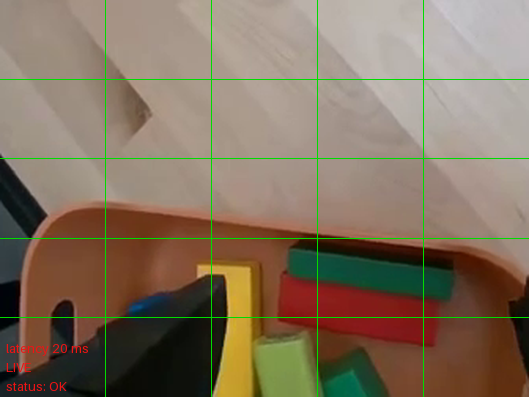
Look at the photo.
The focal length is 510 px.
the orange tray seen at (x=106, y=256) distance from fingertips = 17.6 cm
